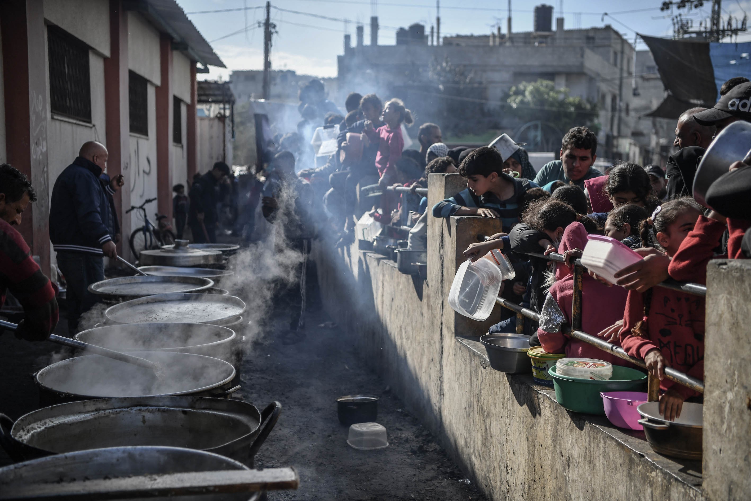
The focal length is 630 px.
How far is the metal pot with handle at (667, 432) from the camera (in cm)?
216.6
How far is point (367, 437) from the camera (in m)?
4.84
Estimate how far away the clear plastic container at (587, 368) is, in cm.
269.9
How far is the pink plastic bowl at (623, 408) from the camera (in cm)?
247.9
